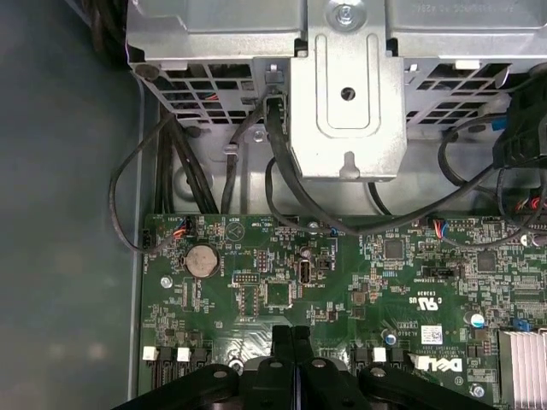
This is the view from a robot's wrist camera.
Input: I'd like the distance from the camera to the metal drive cage near [347, 95]. Use a full sentence.
Output: The estimated depth of the metal drive cage near [347, 95] from the camera is 14.6 centimeters.
Input: How far off is the spot at [358, 50] from whoever took this picture? Use a full sentence.
Output: The spot at [358, 50] appears at a camera distance of 14.4 centimeters.
Input: Which is further into the scene, the spot at [394, 163] or the spot at [105, 174]? Use a full sentence.
Output: Depth comparison of the spot at [394, 163] and the spot at [105, 174]: the farther is the spot at [105, 174].
